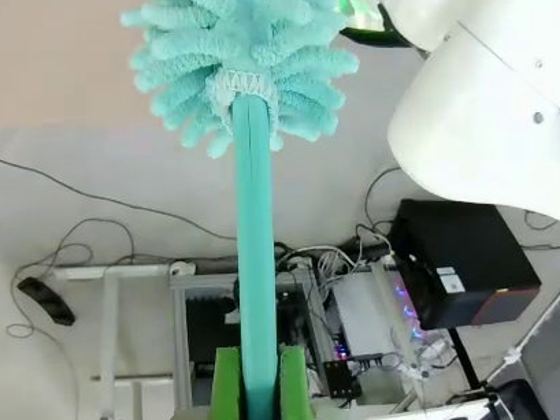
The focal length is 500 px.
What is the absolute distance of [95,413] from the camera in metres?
2.91

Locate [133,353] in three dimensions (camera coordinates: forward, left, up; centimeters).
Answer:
(244.7, 76.3, -75.1)

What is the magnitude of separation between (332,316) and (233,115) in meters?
2.02

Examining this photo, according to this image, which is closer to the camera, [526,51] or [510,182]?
[526,51]

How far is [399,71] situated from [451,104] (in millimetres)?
1303

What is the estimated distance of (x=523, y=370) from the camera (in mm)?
3391

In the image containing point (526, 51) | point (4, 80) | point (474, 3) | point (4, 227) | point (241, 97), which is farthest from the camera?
point (4, 227)

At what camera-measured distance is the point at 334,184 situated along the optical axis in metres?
1.85

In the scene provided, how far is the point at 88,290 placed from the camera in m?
2.06

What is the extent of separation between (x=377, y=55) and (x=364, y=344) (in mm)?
1129

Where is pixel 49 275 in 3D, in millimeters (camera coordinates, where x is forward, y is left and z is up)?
(1950, 979, -275)

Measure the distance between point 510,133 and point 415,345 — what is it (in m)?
1.81

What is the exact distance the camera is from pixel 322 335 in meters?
1.82

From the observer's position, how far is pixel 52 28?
46.2 centimetres

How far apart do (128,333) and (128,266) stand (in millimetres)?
518

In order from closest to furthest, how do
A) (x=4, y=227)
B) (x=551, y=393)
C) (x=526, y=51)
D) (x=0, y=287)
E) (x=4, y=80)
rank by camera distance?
(x=526, y=51) < (x=4, y=80) < (x=4, y=227) < (x=0, y=287) < (x=551, y=393)

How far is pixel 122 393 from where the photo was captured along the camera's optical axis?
2.68 m

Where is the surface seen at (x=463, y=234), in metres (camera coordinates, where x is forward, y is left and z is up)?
(1.858, -0.720, -0.091)

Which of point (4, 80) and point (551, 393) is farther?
point (551, 393)

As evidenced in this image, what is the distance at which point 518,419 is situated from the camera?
5.830ft

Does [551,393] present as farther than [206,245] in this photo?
Yes

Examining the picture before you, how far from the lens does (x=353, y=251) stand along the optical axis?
6.971ft

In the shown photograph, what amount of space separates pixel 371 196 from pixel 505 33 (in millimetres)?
1632
